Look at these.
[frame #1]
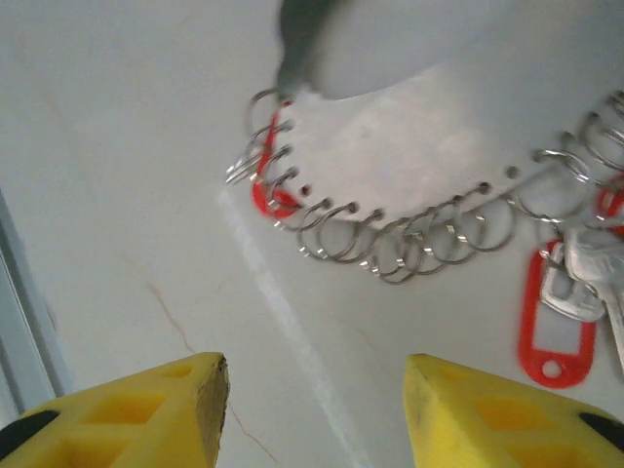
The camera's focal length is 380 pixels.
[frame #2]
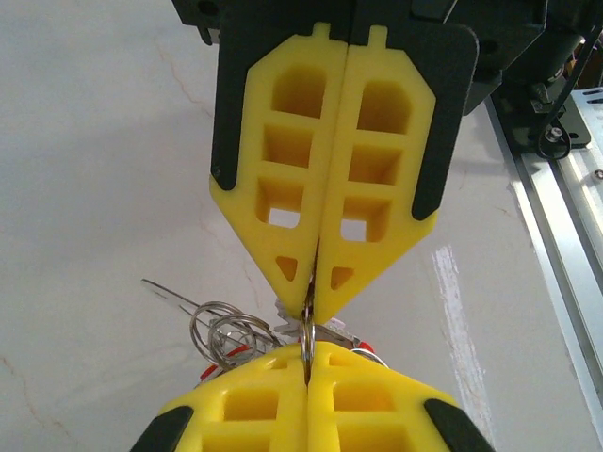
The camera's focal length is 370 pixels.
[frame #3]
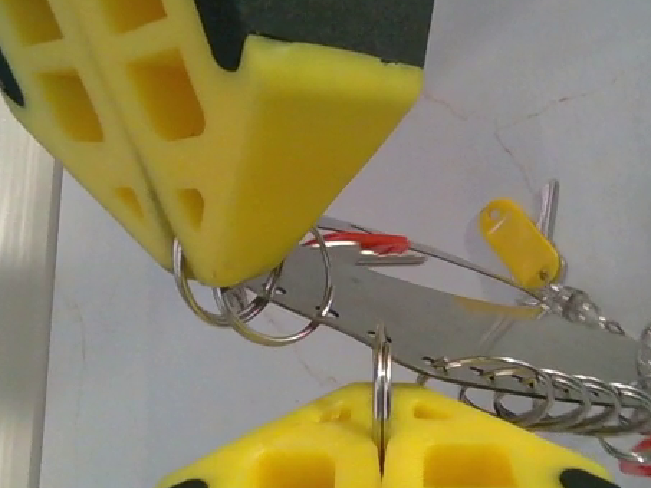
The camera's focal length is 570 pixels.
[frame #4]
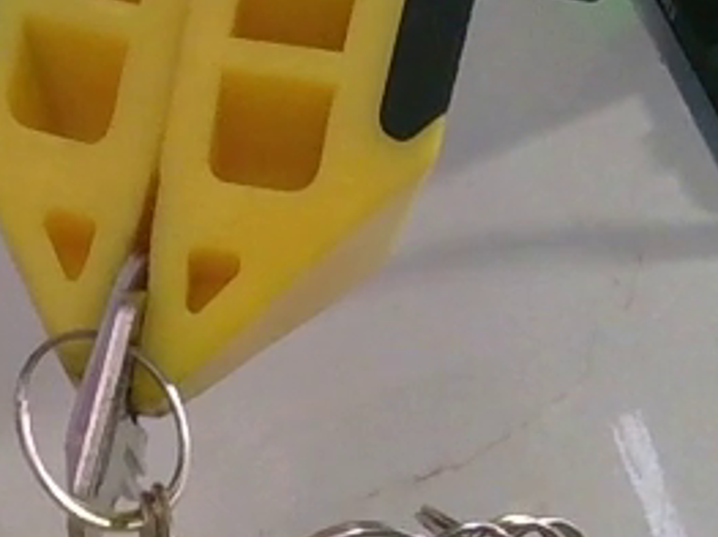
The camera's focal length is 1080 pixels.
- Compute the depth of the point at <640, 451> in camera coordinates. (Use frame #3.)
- 20.2 centimetres
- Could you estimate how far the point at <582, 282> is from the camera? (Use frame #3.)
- 23.1 centimetres
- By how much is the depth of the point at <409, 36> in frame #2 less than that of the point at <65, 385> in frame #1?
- 11.7 centimetres
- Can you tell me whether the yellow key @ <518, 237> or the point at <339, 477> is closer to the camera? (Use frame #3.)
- the point at <339, 477>
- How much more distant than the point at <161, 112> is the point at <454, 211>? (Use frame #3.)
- 20.8 centimetres
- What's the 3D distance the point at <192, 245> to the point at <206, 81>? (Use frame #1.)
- 7.4 centimetres
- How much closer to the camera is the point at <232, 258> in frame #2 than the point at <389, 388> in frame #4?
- 4.4 centimetres
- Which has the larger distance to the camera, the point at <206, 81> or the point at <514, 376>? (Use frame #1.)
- the point at <206, 81>
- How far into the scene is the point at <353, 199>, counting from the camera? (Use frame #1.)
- 15.0 centimetres
